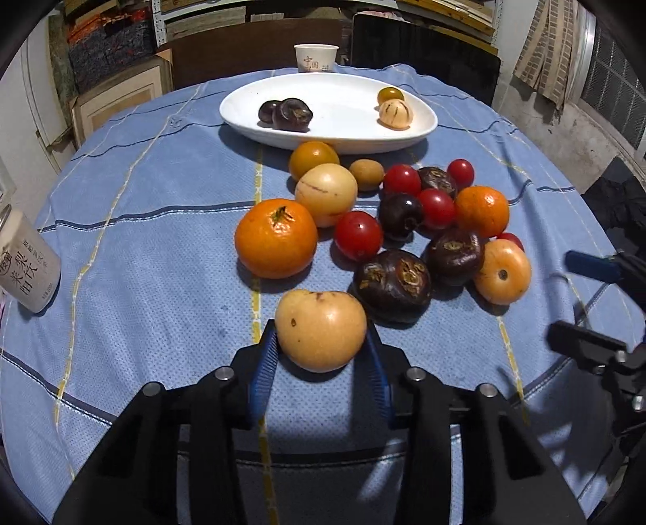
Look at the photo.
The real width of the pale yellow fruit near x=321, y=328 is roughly 0.04 meters.
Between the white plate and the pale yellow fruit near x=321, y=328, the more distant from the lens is the white plate.
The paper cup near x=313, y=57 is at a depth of 0.29 meters.
